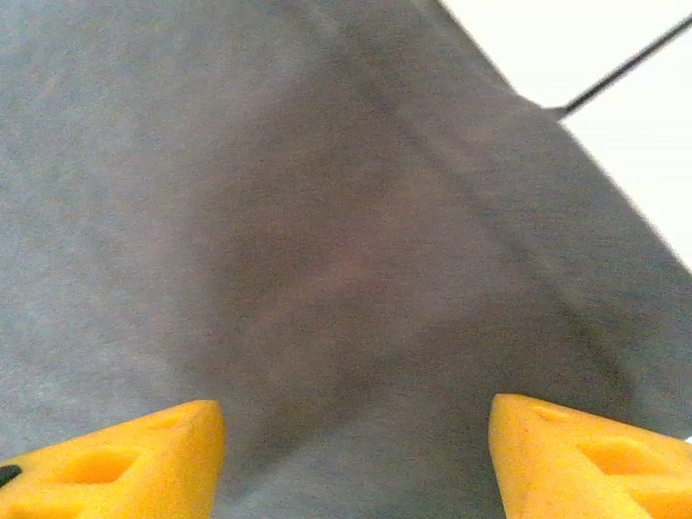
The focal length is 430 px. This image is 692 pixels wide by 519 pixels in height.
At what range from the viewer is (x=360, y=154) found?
0.105 m

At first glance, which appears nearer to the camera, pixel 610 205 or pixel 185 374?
pixel 610 205

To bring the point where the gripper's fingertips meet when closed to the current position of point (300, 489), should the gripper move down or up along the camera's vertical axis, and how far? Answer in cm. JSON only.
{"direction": "down", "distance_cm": 2.2}

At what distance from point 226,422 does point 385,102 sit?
91mm

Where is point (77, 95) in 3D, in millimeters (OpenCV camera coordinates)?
(-82, -52, 129)

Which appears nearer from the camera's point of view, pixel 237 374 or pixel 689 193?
pixel 689 193

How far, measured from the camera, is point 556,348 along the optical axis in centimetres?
9.2

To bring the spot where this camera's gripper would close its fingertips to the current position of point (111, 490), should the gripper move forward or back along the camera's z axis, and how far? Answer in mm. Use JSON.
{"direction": "back", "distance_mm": 35}

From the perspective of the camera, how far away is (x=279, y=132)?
0.111 m

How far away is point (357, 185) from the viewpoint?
10.5 cm

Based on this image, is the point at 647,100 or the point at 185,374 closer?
the point at 647,100

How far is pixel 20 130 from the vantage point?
0.135m

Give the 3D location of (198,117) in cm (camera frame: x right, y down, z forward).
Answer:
(-4.1, -4.1, 11.8)

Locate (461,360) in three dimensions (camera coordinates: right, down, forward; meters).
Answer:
(0.026, 0.022, 0.097)

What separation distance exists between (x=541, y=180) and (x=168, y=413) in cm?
9.2

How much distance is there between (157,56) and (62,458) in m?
0.107

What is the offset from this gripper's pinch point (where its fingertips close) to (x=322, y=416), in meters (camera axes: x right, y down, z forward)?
(-0.008, 0.003, 0.012)

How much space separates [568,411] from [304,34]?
0.106m

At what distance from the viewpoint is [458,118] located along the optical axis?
99 millimetres

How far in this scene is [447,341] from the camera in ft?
0.322

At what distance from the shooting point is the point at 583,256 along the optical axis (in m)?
0.091

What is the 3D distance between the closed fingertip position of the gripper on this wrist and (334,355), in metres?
0.017

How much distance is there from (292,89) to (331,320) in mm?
60

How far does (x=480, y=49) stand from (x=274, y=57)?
0.172 feet

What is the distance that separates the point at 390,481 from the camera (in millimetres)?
101
